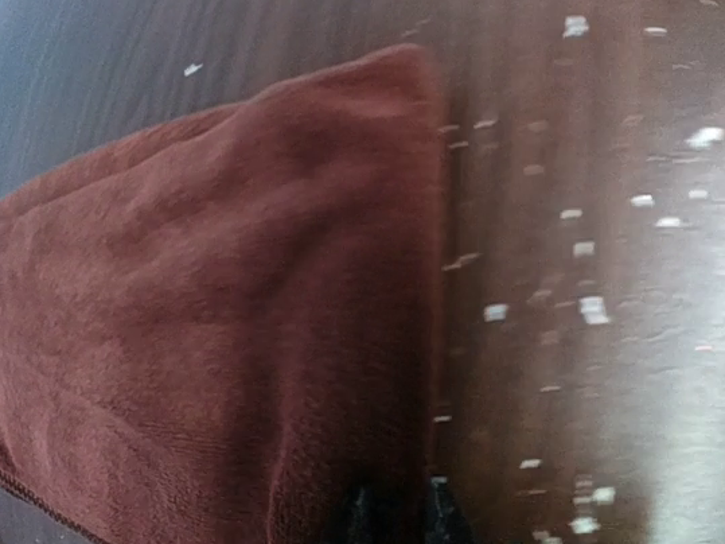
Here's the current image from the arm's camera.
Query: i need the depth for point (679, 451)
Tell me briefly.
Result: Somewhere near 73 mm.
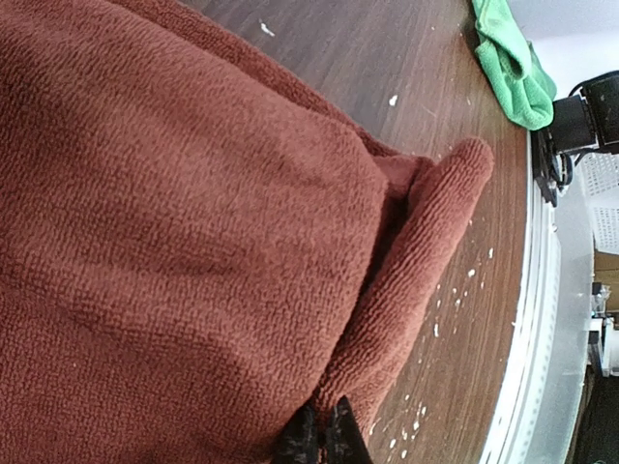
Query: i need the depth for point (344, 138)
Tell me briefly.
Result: Somewhere near 95 mm.
